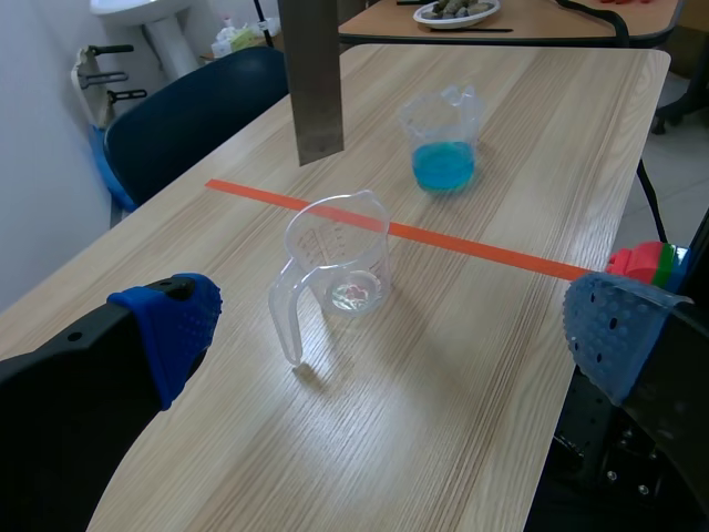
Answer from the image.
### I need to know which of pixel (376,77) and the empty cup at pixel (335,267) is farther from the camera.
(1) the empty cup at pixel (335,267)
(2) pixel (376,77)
(2)

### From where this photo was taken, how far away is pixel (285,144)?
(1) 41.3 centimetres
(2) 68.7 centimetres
(2)

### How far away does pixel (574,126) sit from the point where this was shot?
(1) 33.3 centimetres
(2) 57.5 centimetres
(2)

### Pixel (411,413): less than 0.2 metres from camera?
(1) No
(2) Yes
(1)

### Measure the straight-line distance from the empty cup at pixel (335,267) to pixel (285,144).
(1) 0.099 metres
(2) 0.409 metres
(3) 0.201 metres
(2)

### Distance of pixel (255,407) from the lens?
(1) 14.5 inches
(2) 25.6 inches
(1)

